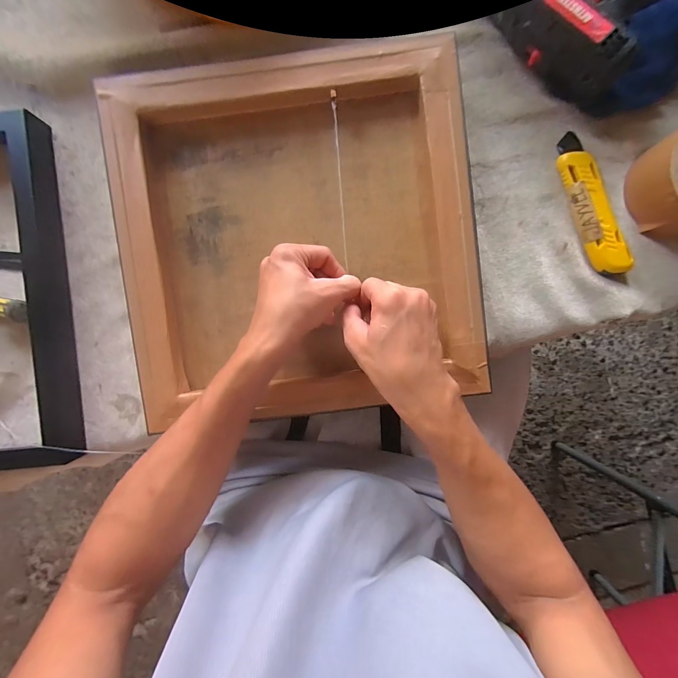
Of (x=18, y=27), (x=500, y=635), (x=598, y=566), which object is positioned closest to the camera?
(x=500, y=635)

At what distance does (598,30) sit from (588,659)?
0.48m

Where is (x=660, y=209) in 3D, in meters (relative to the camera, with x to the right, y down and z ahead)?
(0.299, -0.120, 0.304)

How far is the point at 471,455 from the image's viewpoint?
0.834 feet

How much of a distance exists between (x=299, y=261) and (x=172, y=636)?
10.66 inches

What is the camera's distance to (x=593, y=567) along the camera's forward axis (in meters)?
1.17

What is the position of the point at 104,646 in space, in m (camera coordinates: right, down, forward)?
(-0.144, 0.189, 0.202)

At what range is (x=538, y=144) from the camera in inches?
13.24

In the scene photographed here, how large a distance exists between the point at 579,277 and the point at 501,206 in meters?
0.11

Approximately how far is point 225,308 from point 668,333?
1.46m

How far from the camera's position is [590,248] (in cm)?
33.0

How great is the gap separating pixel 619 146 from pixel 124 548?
56.0cm

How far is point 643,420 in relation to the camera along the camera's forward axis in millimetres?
1113

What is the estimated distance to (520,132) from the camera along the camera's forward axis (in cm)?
33.5

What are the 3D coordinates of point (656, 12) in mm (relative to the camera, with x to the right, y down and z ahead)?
(305, -314, 315)

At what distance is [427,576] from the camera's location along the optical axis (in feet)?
0.85

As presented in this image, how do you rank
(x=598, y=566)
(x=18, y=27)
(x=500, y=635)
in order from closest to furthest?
(x=500, y=635), (x=18, y=27), (x=598, y=566)

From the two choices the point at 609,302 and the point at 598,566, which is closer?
the point at 609,302

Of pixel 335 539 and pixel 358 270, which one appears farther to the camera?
pixel 358 270

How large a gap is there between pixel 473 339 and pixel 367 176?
191 mm

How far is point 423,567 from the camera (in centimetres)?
26.7

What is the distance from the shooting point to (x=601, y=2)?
0.28m

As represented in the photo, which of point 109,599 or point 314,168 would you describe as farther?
point 314,168
